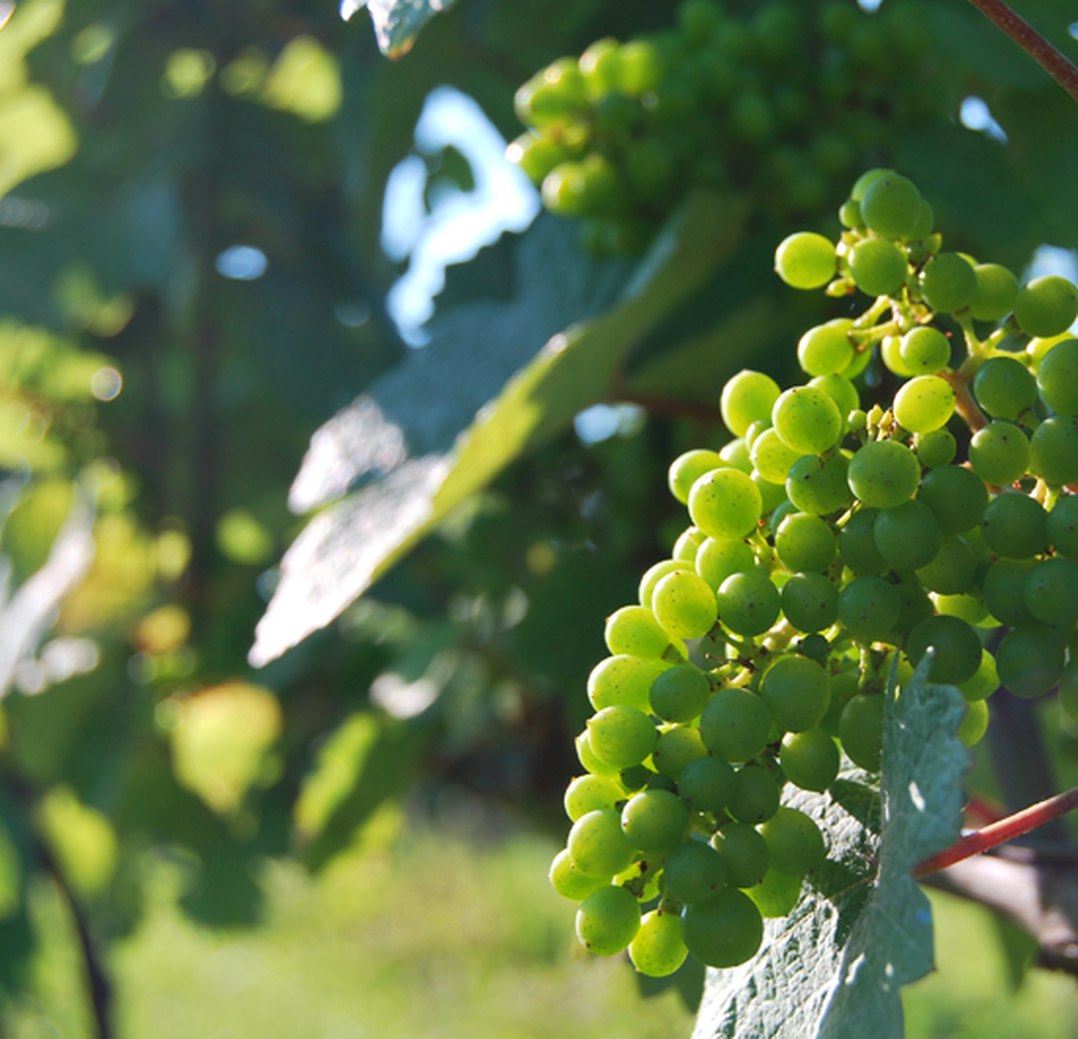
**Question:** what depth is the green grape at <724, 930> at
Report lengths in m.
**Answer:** 0.228 m.

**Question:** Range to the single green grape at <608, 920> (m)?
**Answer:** 0.233 m.

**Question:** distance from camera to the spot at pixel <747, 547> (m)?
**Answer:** 0.251 m.

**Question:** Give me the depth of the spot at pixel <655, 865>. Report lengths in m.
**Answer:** 0.239 m.

